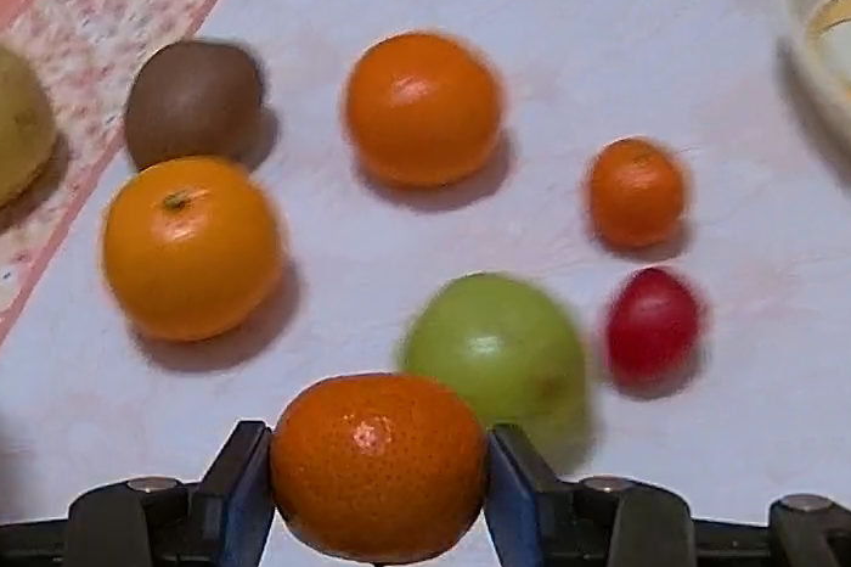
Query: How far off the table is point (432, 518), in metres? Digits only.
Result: 0.111
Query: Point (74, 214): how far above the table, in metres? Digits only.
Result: 0.000
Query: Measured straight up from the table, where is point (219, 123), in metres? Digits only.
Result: 0.026
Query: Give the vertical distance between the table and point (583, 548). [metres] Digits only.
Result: 0.134
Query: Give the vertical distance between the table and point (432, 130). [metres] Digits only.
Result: 0.030
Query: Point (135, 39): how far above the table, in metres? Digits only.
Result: 0.000
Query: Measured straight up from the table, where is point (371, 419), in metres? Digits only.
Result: 0.119
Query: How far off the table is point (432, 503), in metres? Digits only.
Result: 0.113
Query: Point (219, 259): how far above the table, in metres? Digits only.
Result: 0.036
